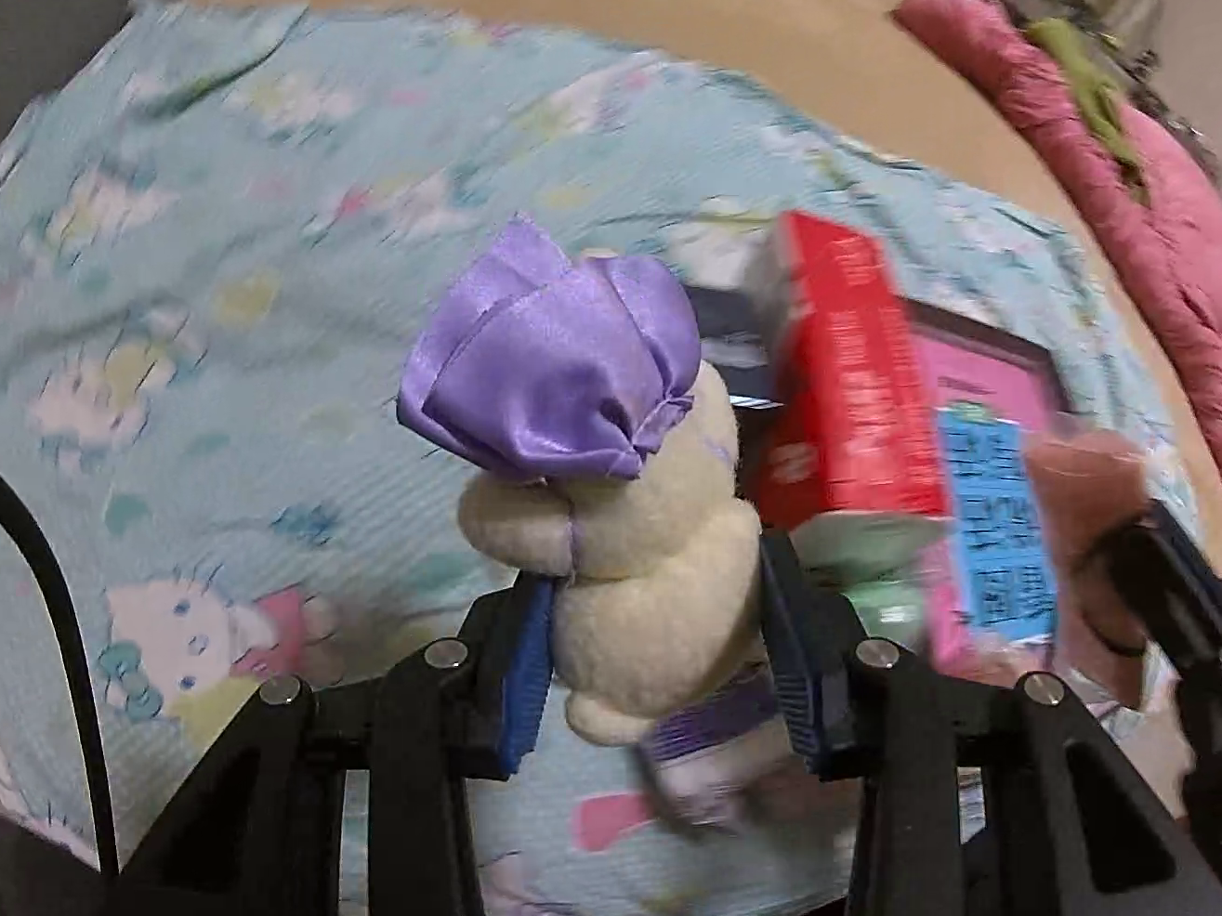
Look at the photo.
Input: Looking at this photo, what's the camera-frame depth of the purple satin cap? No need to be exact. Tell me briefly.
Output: Close to 9 centimetres.
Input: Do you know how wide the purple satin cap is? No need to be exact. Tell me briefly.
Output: About 5 centimetres across.
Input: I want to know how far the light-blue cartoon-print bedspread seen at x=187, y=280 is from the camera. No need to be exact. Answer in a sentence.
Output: The depth is 24 centimetres.
